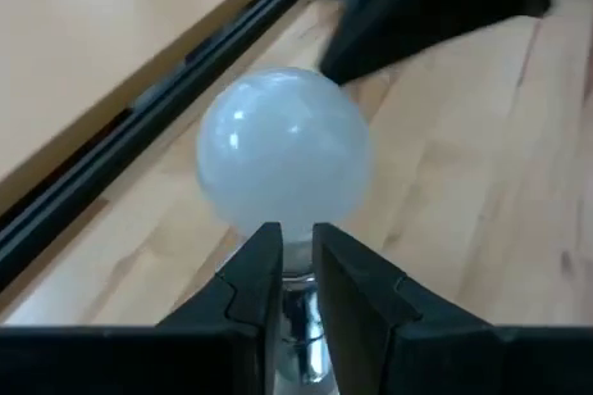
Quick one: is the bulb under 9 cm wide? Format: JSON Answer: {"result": true}
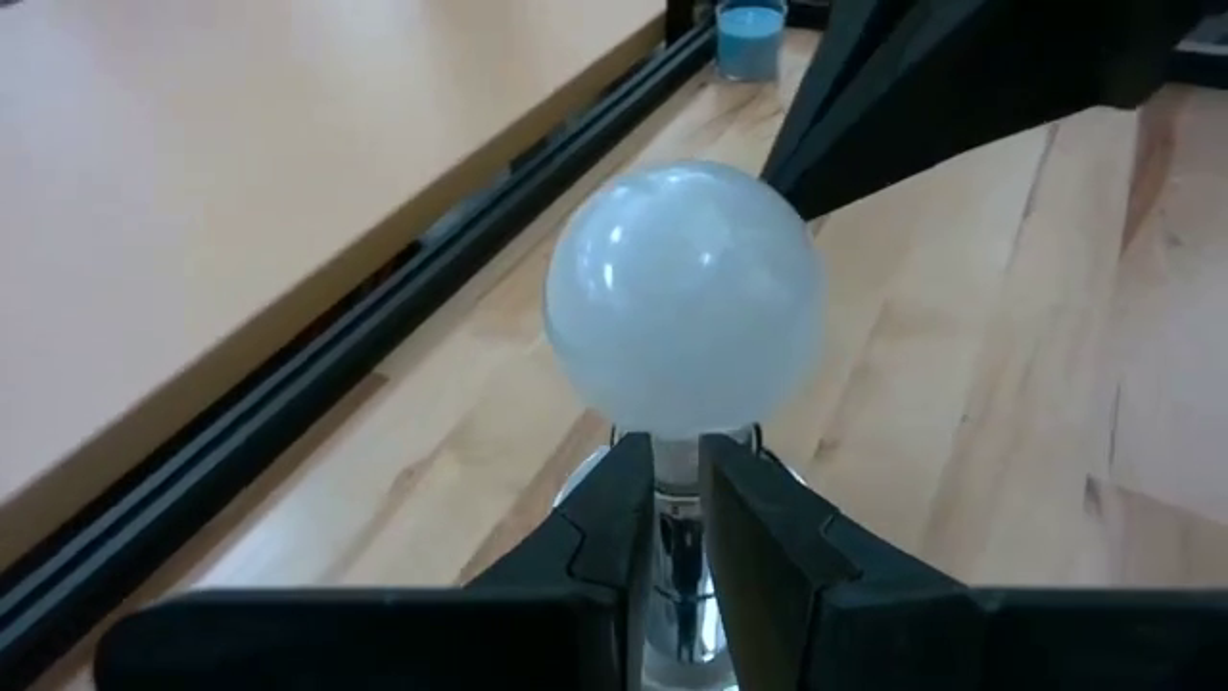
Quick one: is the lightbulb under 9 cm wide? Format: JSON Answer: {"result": true}
